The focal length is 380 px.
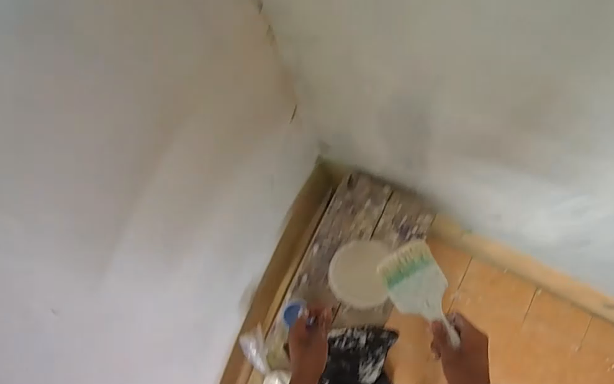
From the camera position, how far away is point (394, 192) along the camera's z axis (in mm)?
946

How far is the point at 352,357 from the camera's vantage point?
835 mm

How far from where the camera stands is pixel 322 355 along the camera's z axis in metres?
0.563

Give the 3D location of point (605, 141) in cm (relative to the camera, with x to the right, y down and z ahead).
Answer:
(31.8, -6.8, 32.2)

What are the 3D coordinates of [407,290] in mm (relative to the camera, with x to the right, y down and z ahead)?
(124, 123, 454)

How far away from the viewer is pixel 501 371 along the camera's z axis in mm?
1210

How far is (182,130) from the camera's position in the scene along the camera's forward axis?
46.3cm

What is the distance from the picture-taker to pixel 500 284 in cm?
128.0

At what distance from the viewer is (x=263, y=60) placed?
52.9 cm

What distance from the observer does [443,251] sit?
136.2cm

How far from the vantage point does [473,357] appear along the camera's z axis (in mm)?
424
